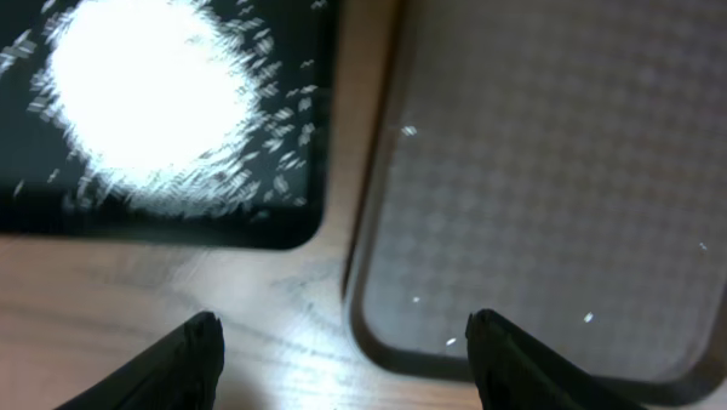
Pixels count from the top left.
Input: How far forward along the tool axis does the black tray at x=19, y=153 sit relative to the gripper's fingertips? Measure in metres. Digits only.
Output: 0.14
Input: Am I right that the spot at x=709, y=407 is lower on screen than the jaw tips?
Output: Yes
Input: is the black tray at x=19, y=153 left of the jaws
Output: Yes
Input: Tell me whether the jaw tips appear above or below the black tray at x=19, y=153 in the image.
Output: Below
